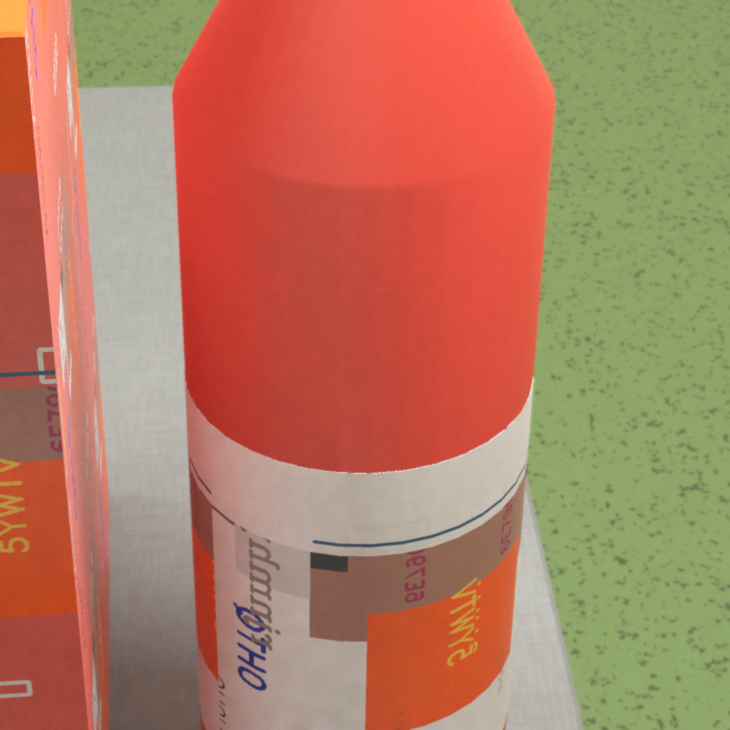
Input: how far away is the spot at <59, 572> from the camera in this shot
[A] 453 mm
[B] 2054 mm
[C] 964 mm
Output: A
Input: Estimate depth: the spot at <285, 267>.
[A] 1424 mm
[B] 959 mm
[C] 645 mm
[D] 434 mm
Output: D
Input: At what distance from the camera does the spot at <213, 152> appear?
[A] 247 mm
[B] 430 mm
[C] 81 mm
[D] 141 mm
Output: B
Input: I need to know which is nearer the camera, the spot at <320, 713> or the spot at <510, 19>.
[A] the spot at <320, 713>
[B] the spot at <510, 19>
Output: B
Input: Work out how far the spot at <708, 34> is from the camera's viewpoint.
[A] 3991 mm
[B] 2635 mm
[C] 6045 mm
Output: B
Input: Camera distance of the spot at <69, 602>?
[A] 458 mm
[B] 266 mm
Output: A
